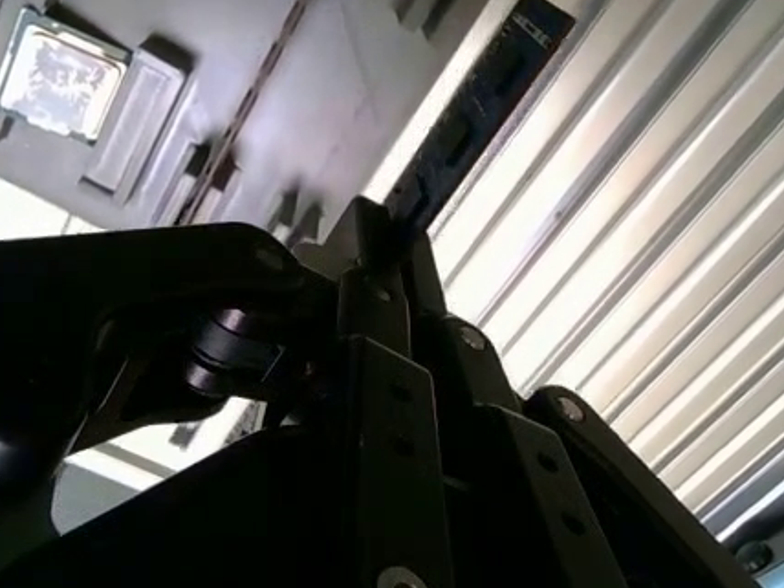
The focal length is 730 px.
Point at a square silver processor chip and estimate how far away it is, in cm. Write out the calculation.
Position in the image: (59, 79)
Endpoints: (37, 127), (77, 31)
Size in pixels = sqrt((77 - 37)**2 + (127 - 31)**2) = 104 px
True size ~ 3.5 cm
Distance = focal length * true size / size in pixels = 730 * 3.5 / 104 = 24.6 cm
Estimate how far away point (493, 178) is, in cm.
26.6
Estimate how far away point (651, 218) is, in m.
0.27
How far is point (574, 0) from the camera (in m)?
0.23
